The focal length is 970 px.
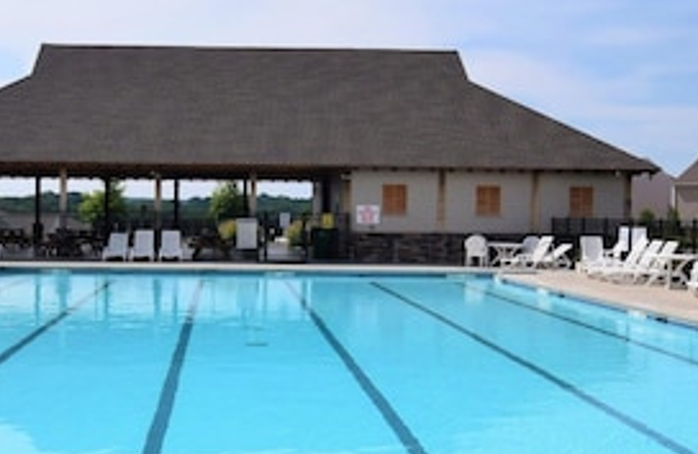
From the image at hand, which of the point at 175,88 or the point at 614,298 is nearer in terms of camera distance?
the point at 614,298

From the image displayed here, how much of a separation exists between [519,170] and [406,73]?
588cm

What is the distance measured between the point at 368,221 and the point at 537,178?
4.86m

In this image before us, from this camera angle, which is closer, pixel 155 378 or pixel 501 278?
pixel 155 378

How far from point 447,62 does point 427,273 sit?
10.7 m

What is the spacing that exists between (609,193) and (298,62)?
33.1 ft

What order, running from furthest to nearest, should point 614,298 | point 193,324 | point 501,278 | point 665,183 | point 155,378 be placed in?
point 665,183
point 501,278
point 614,298
point 193,324
point 155,378

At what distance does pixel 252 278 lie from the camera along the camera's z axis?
2160cm

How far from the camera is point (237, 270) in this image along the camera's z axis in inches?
879

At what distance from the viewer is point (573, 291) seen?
18.2 m

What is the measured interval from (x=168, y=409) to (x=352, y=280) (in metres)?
13.4

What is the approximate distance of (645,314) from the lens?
1513 centimetres

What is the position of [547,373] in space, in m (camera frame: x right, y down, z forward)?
(2.08, 1.55, 10.66)

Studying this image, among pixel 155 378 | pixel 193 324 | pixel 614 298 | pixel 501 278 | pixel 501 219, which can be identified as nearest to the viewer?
pixel 155 378

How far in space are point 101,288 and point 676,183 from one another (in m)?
58.5

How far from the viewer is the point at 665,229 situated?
95.2 ft

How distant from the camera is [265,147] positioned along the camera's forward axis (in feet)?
85.8

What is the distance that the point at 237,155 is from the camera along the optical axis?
1006 inches

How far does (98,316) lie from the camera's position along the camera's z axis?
572 inches

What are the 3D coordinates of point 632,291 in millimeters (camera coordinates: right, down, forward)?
(5145, 1174, 18622)

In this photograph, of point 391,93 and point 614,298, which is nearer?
point 614,298

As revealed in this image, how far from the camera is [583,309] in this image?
17031 millimetres

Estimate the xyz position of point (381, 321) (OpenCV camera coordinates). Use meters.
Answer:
(0.46, 1.42, 14.74)
